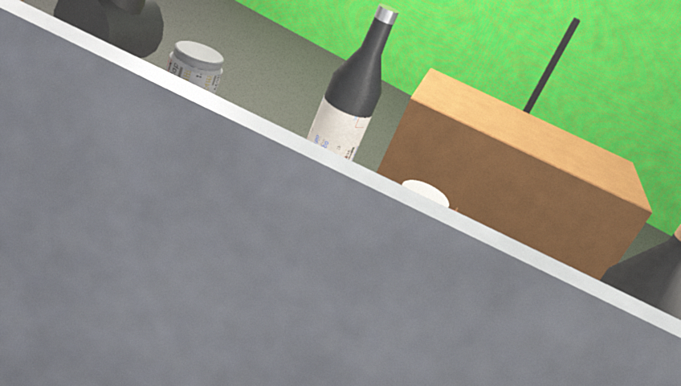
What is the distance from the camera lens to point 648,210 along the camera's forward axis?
2154 millimetres

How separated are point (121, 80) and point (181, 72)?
0.731m

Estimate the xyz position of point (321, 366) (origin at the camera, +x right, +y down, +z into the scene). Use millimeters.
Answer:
(-11, 102, 408)

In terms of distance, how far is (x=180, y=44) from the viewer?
3.606 ft

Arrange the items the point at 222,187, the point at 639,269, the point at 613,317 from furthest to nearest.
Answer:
the point at 639,269 > the point at 222,187 > the point at 613,317

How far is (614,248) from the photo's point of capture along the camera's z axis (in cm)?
222.3

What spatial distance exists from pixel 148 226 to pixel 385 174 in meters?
1.947

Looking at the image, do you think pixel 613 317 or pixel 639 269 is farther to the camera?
pixel 639 269

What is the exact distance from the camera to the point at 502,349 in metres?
0.374

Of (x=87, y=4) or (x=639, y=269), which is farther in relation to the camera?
(x=87, y=4)

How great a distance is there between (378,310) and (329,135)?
0.638 metres

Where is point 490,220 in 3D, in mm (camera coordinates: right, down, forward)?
(494, 91, 2296)

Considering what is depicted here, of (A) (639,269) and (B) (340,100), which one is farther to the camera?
(B) (340,100)

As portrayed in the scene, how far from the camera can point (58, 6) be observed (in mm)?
884

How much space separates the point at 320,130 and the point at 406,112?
1259 millimetres

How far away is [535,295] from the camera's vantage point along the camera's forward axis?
0.357 meters

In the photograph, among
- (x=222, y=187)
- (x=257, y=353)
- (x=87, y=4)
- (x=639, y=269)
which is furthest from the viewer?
(x=87, y=4)

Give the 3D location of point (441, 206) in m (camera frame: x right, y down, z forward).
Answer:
(0.054, 0.007, 0.372)

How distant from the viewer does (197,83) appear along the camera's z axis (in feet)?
3.569

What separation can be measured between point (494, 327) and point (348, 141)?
26.01 inches

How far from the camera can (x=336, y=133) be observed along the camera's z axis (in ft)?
3.284

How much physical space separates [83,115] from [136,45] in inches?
22.22

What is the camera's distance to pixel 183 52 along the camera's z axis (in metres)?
1.075
